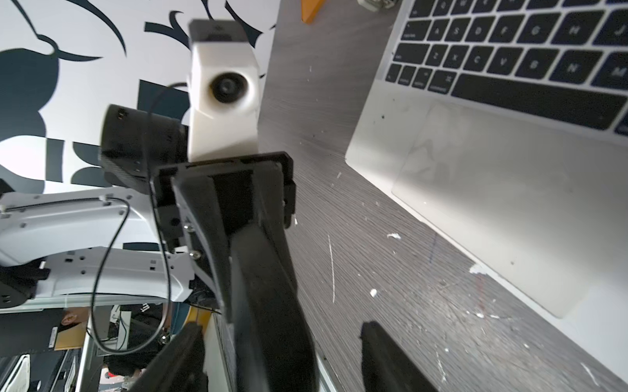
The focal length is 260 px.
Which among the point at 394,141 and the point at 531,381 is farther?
the point at 394,141

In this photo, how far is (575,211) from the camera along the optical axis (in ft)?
0.52

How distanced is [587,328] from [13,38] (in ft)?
2.83

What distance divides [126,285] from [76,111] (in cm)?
42.4

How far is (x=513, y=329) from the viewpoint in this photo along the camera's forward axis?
0.596 ft

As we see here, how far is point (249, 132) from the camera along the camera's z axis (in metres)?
0.16

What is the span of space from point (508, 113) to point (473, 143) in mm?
27

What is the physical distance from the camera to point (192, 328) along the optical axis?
0.09 metres

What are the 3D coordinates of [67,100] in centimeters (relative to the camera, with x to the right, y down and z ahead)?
(-54.5, -19.7, 51.3)

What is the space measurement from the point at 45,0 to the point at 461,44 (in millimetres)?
734

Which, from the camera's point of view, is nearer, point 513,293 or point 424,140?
point 513,293

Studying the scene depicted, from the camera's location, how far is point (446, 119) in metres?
0.23

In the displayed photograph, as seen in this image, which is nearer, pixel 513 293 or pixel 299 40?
pixel 513 293

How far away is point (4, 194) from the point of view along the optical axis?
0.833ft

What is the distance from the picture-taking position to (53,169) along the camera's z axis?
53.9cm

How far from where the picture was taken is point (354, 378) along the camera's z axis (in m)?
0.29

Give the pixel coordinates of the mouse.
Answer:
(269, 313)

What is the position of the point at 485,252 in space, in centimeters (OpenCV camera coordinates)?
(11.5, 3.5, 19.5)
